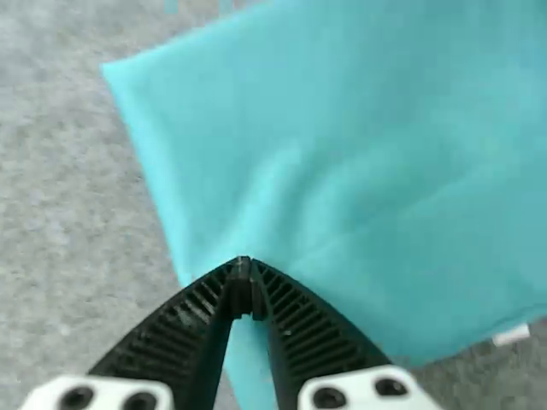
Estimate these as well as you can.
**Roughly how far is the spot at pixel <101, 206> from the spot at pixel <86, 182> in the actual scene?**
Straight line: 1.2cm.

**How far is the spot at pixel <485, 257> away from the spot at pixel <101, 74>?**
That's roughly 16.7cm.

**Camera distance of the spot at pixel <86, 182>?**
Approximately 16.2cm.

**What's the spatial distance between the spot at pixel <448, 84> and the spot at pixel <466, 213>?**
The distance is about 5.3cm.

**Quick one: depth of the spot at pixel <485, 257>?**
14.2cm from the camera.

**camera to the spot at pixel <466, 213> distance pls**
Roughly 14.5cm from the viewpoint.

